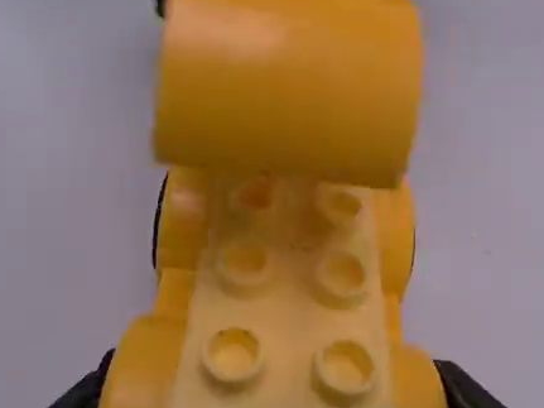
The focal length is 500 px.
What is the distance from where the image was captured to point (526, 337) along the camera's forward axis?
0.422 feet

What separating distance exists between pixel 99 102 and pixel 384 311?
13.3 centimetres

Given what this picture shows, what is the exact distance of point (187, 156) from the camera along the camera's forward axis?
6.4 cm

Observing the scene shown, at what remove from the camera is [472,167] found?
0.578 ft

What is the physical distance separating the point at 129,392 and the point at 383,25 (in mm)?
59

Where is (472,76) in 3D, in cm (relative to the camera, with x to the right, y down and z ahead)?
(8.9, -5.7, 22.0)

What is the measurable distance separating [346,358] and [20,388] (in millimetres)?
74

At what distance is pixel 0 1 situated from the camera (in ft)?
0.697

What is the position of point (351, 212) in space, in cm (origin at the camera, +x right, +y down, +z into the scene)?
(1.5, 0.2, 9.2)

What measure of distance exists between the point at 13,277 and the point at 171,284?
56 mm

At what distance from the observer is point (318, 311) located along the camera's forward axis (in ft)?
0.256

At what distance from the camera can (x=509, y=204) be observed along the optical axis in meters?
0.165

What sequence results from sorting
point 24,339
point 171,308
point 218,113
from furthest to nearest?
point 24,339 > point 171,308 > point 218,113

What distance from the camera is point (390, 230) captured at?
0.099m

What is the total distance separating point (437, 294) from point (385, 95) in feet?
0.289

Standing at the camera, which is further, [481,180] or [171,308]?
[481,180]

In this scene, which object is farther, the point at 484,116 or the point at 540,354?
the point at 484,116

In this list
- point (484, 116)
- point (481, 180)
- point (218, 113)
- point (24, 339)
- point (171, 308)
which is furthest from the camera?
point (484, 116)

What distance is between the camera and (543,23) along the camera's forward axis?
270 millimetres

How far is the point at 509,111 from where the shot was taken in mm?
204

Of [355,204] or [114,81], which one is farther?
[114,81]

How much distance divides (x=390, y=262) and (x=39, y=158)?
112 millimetres

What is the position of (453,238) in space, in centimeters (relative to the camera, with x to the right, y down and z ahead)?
(5.5, 1.0, 15.1)
